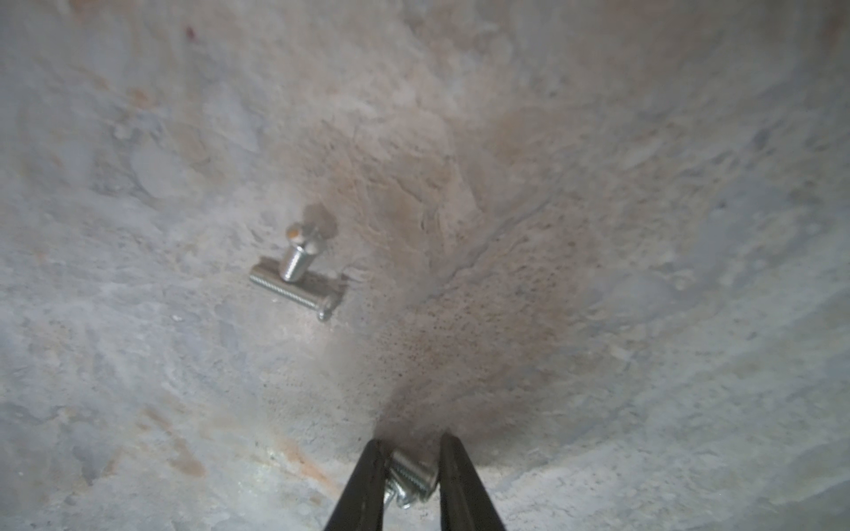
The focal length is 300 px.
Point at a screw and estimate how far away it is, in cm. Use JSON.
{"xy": [323, 303], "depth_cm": 7.3}
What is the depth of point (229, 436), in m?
0.100
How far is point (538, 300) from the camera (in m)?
0.077
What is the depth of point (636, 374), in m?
0.083
